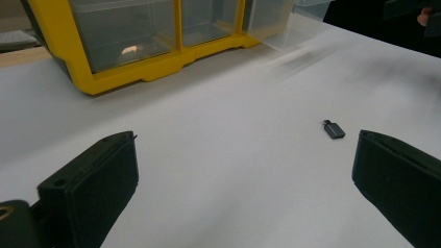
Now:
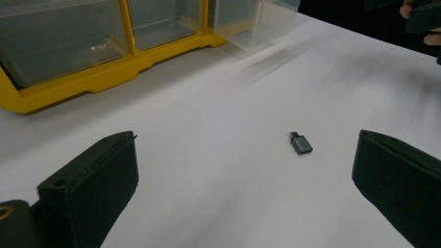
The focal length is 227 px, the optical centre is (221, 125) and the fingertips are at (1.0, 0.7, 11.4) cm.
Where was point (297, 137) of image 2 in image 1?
[330, 124]
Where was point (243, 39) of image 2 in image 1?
[275, 41]
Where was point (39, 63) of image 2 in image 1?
[107, 52]
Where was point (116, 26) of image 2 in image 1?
[165, 25]
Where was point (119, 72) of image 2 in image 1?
[167, 65]
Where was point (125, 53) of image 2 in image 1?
[172, 49]
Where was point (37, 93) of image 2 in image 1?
[104, 77]
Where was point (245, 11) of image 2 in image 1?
[275, 18]
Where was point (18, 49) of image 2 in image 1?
[95, 39]
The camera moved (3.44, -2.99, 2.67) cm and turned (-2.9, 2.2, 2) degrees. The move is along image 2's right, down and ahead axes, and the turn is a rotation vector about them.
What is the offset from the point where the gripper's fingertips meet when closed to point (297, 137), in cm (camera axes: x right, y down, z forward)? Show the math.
In image 1: (330, 124)
Lens distortion: small
Without the rotation = (330, 124) rotated by (2.9, -2.2, -2) degrees = (319, 109)
Parallax in y = 109 - 137 = -28 px
Pixels from centre = 109 - 125 = -16 px
Depth = (focal length × move down - pixels from centre × move ahead) / parallax = (227 × (-2.99) - (-16) × 2.67) / (-28) = (-678.73 - (-42.72)) / (-28) = -636.01 / (-28) = 22.7 cm
Right of the camera = (x - centre x) × depth / focal length = (297 - 221) × 22.7 / 227 = 7.6 cm
Down from the camera = (y - centre y) × depth / focal length = (137 - 125) × 22.7 / 227 = 1.2 cm
From the fingertips = (right, down, depth) - fingertips = (7.6, 1.2, 22.7) - (1.0, 0.7, 11.4) = (6.6, 0.5, 11.3) cm
If I closed now, would that point be between the fingertips? no
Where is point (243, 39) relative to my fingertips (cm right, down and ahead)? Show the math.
In image 1: (275, 41)
Lens distortion: small
Without the rotation = (275, 41) rotated by (2.9, -2.2, -2) degrees = (264, 27)
Parallax in x = 264 - 243 = 21 px
Pixels from centre = 264 - 221 = 43 px
Depth = (focal length × move right - pixels from centre × move ahead) / parallax = (227 × 3.44 - 43 × 2.67) / 21 = (780.88 - 114.81) / 21 = 666.07 / 21 = 31.7 cm
Right of the camera = (x - centre x) × depth / focal length = (243 - 221) × 31.7 / 227 = 3.1 cm
Down from the camera = (y - centre y) × depth / focal length = (39 - 125) × 31.7 / 227 = -12.0 cm
From the fingertips = (right, down, depth) - fingertips = (3.1, -12.0, 31.7) - (1.0, 0.7, 11.4) = (2.1, -12.7, 20.3) cm
If I closed now, would that point be between the fingertips? no
